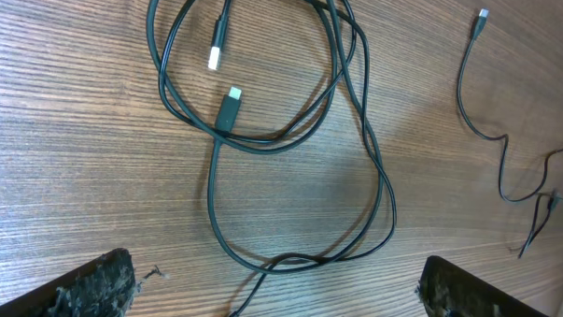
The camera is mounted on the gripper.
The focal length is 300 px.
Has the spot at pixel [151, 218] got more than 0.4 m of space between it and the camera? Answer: no
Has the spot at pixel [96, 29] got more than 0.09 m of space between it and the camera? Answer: yes
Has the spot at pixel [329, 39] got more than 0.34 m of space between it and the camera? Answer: no
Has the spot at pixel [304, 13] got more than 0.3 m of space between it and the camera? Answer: no
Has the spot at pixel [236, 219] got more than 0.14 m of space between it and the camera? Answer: yes
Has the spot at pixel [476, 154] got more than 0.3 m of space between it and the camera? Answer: yes
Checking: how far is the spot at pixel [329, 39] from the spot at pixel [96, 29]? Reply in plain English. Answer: Around 0.155 m.
